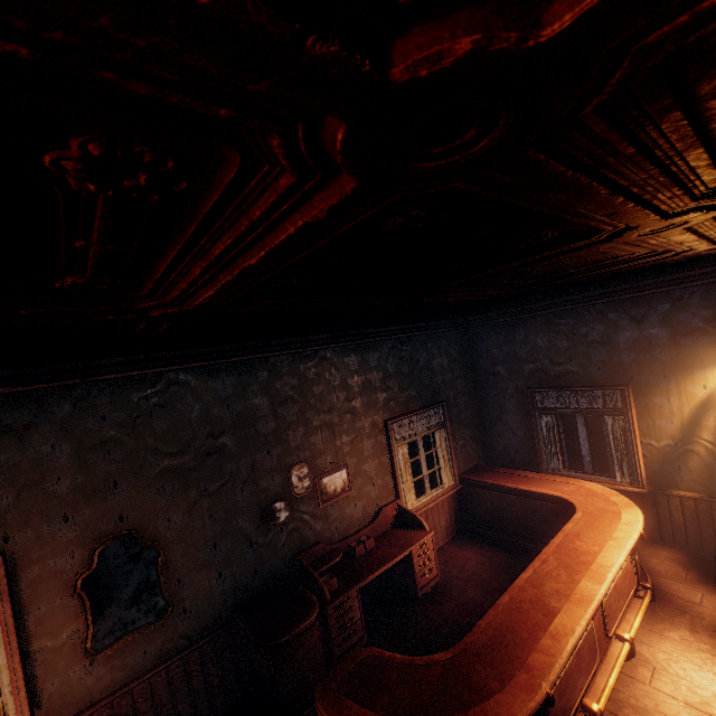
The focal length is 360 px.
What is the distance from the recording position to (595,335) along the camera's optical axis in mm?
5730

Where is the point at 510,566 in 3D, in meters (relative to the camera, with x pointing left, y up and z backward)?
(-2.34, -3.20, -5.48)

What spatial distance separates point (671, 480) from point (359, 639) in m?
4.93

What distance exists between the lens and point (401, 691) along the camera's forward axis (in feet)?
9.05

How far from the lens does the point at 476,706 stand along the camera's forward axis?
256cm

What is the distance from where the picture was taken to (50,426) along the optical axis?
3252mm

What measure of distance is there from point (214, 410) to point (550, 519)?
5.26 m

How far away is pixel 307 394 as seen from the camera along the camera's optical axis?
16.3ft

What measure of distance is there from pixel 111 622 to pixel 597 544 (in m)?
5.17

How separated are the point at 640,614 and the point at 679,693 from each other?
80 centimetres

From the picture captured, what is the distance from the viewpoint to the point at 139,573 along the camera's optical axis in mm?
3553

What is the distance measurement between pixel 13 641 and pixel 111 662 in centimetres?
86

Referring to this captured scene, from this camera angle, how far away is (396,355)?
6160 mm

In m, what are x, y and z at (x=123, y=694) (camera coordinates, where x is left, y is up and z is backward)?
(2.20, -3.16, -3.37)

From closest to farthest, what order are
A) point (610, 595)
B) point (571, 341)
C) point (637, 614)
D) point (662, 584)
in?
point (610, 595) → point (637, 614) → point (662, 584) → point (571, 341)

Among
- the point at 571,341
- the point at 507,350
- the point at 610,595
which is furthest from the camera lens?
the point at 507,350

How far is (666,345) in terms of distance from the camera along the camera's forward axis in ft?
16.7

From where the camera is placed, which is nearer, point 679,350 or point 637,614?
point 637,614

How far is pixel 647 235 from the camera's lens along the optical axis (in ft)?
5.97

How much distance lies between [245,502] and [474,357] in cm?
522

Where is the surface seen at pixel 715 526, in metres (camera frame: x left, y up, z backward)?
(-4.91, -2.31, -4.91)

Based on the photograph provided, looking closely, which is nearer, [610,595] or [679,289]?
[610,595]

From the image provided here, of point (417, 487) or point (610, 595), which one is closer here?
point (610, 595)
